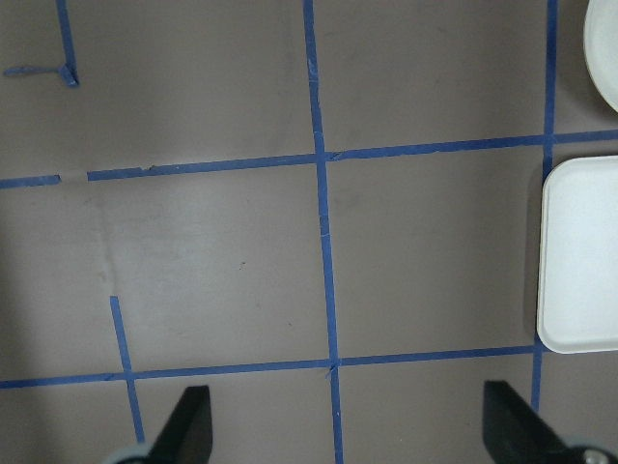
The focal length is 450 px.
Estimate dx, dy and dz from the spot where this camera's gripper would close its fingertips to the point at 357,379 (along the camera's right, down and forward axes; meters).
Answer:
(0.044, 0.117, 0.372)

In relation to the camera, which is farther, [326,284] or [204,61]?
[326,284]

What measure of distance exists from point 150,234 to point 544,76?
443mm

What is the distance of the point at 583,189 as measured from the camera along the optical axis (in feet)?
1.557

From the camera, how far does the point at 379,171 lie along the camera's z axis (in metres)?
0.475

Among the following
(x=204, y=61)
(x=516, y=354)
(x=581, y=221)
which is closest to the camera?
(x=204, y=61)

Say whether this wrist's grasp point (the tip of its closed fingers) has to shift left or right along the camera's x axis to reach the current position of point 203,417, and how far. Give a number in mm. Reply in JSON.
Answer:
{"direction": "left", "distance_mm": 44}

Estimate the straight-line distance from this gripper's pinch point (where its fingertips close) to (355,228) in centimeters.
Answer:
33.7

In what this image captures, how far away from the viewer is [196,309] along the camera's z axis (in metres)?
0.514

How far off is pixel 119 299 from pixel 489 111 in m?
0.451

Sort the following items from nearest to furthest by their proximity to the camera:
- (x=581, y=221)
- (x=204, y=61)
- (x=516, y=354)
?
(x=204, y=61), (x=581, y=221), (x=516, y=354)

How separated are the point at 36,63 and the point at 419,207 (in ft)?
1.384

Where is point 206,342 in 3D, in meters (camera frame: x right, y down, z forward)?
(-0.122, 0.129, 0.524)

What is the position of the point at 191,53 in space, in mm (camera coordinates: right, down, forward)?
(-119, -178, 449)

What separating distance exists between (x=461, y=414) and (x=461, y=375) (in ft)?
0.171

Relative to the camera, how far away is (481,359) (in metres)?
0.523

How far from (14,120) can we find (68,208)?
0.339 ft

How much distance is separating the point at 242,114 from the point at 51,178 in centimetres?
21.7

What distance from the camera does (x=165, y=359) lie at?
20.82 inches

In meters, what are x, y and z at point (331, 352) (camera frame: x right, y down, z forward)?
(0.024, 0.140, 0.524)

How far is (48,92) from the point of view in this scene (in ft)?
1.505

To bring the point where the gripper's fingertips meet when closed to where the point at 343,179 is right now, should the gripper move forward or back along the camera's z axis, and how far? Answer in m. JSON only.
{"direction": "forward", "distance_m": 0.317}

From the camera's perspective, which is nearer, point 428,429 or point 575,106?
point 575,106

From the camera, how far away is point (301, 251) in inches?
19.54

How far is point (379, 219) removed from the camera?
487 millimetres

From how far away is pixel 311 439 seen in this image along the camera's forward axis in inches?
21.73

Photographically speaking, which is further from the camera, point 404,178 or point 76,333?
point 76,333
